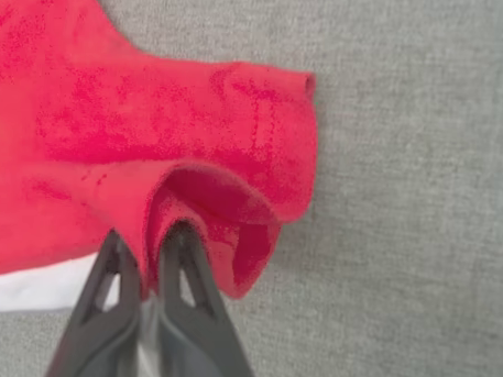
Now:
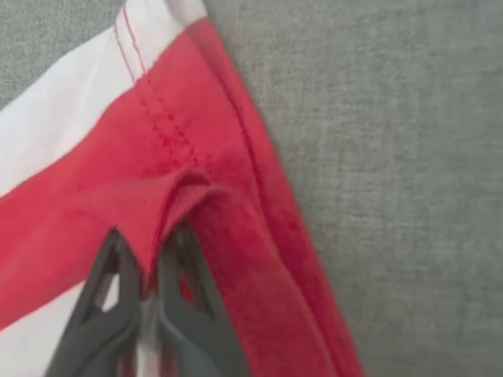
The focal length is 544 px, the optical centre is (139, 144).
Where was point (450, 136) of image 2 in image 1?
out of view
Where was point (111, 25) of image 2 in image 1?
out of view
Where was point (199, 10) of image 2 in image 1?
out of view
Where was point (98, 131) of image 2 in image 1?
out of view
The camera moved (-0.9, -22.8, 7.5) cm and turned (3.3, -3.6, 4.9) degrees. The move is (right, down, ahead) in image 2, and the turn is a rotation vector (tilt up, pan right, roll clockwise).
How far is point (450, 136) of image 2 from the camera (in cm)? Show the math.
In image 1: out of view, so can't triangulate
Estimated depth ≈ 11.4 cm
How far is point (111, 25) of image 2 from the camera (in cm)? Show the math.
In image 1: out of view, so can't triangulate
Estimated depth ≈ 16.6 cm
